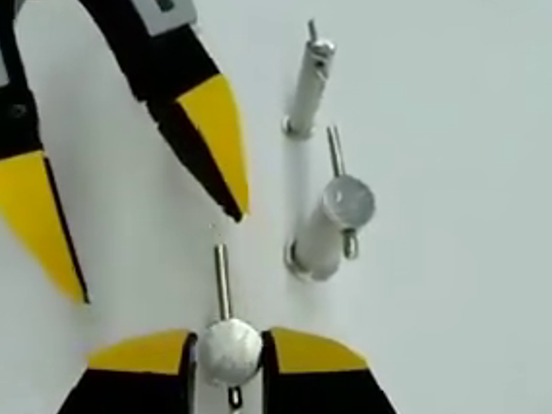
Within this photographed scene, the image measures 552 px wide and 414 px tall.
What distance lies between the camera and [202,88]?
0.414 feet

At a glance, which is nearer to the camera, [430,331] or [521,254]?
[430,331]

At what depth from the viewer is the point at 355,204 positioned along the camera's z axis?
5.43 inches

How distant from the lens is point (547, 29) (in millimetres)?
312

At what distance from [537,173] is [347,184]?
0.586 feet

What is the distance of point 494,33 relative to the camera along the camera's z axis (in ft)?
0.957

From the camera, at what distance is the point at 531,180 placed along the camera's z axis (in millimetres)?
232

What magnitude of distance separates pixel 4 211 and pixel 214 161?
0.066m

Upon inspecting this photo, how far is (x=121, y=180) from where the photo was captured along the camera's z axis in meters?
0.199

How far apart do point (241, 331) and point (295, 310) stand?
7.2 cm

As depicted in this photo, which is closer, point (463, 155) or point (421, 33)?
point (463, 155)

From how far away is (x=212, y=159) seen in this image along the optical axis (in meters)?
0.130

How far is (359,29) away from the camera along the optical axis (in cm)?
26.8

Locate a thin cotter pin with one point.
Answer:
[223, 287]

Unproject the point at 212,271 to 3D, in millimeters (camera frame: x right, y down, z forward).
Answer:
(-29, 30, 187)

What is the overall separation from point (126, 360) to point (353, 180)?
0.093 meters

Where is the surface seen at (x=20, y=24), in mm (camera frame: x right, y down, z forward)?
(-187, -132, 239)

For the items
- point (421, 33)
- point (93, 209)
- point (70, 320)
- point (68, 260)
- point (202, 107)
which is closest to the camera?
point (68, 260)
